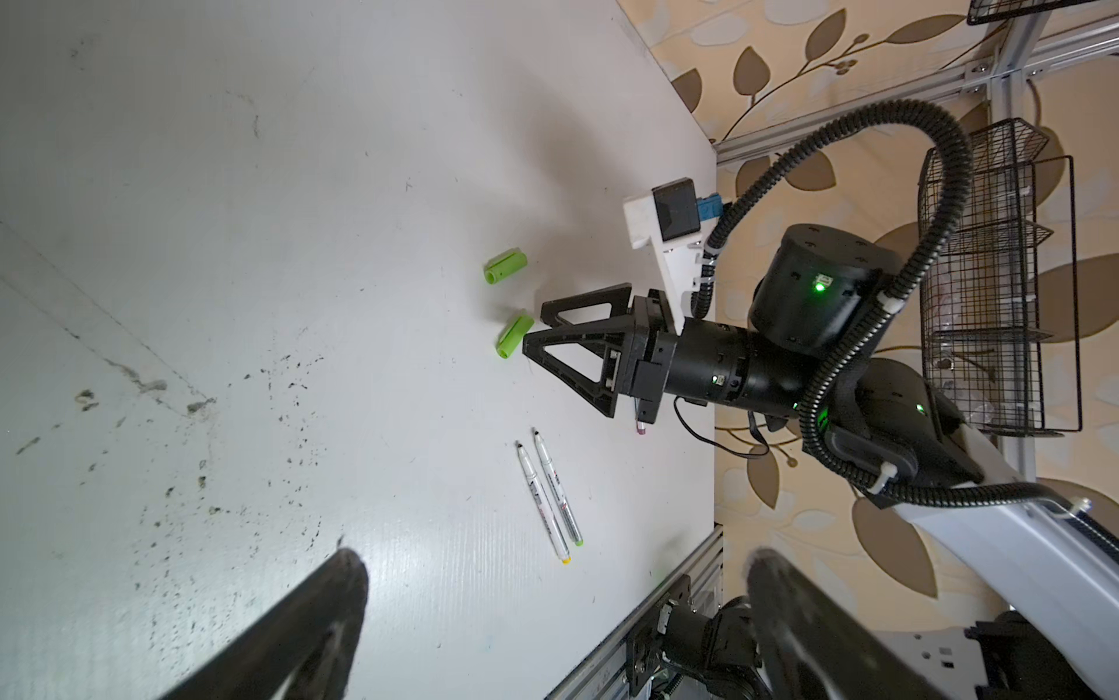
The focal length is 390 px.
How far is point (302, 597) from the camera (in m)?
0.076
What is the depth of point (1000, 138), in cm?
54.6
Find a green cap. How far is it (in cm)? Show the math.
Location: (514, 339)
Edge pixels: (499, 355), (528, 315)
Size in the image = sqrt((528 - 499)**2 + (355 - 315)**2) = 49 px
Physical size ~ 4.1 cm
Depth = focal length * physical size / size in the image = 390 * 4.1 / 49 = 32.6 cm
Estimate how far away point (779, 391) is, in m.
0.274
